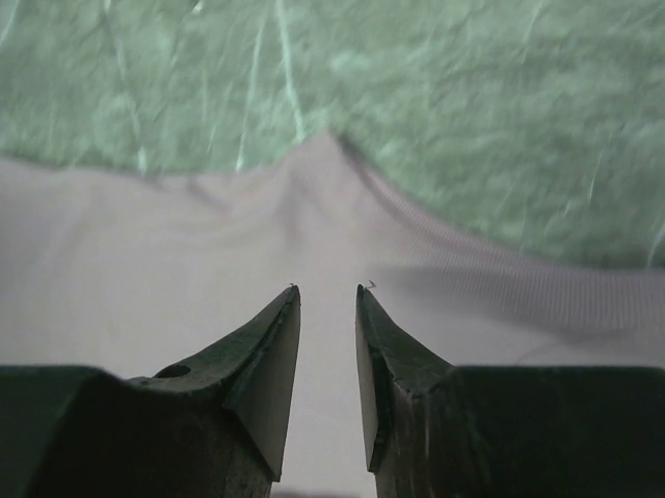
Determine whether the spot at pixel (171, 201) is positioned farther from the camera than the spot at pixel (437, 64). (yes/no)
Yes.

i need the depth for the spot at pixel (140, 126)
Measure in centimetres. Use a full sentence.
The spot at pixel (140, 126) appears at a camera distance of 23.1 cm.

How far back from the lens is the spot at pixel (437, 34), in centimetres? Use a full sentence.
The z-distance from the camera to the spot at pixel (437, 34) is 18.3 cm.

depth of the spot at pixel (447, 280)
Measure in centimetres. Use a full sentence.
The spot at pixel (447, 280) lies at roughly 19.5 cm from the camera.

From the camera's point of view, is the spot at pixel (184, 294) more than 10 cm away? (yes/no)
Yes.

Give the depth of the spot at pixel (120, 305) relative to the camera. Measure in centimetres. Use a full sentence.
Relative to the camera, the spot at pixel (120, 305) sits at a depth of 25.1 cm.

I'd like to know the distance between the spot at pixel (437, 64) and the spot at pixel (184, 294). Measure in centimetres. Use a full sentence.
The estimated distance from the spot at pixel (184, 294) to the spot at pixel (437, 64) is 18.2 cm.

